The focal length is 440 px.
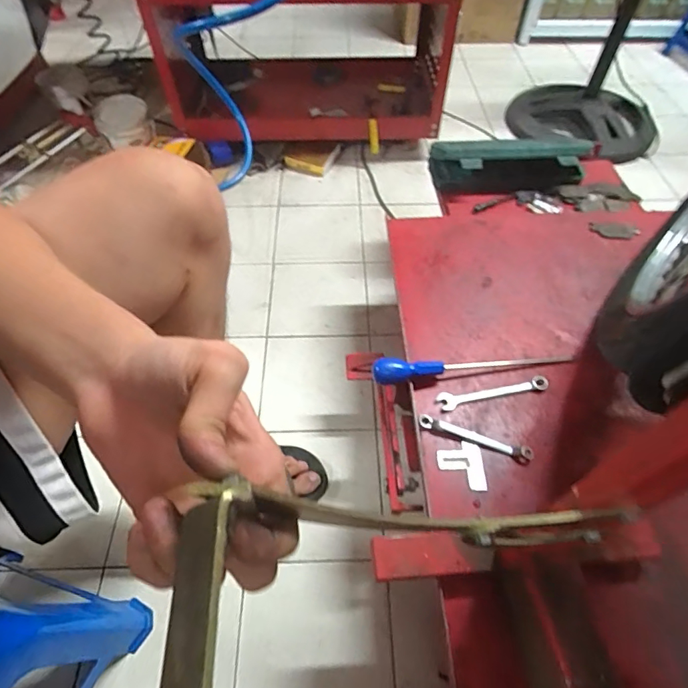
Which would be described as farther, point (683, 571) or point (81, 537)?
point (81, 537)

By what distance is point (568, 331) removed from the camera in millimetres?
628

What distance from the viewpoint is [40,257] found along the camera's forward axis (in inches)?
10.83

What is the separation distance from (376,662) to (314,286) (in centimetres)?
65.3

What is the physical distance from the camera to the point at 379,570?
0.44 metres

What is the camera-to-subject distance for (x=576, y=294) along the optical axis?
0.67 m

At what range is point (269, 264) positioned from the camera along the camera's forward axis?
0.96 m

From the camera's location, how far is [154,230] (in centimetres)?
33.4

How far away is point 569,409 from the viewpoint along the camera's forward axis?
1.825 feet

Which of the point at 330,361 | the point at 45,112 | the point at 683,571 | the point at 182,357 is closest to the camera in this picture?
the point at 182,357

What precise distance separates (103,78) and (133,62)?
6.26 inches

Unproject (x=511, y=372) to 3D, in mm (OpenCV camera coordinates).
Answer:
(225, 38, 593)

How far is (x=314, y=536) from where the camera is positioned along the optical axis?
64.9cm

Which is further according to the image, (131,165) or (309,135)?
(309,135)

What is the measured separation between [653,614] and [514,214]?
593 millimetres

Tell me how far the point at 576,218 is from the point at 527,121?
553 mm

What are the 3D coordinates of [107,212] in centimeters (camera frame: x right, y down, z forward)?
(-17.2, -9.6, 32.2)

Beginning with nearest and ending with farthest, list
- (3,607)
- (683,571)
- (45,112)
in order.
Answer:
(3,607)
(683,571)
(45,112)

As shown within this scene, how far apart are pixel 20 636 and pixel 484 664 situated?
0.43 m

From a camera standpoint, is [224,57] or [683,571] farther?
[224,57]

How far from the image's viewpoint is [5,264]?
265 mm

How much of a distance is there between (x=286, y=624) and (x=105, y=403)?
19.97 inches

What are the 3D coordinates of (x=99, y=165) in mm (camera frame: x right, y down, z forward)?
(-182, -133, 330)
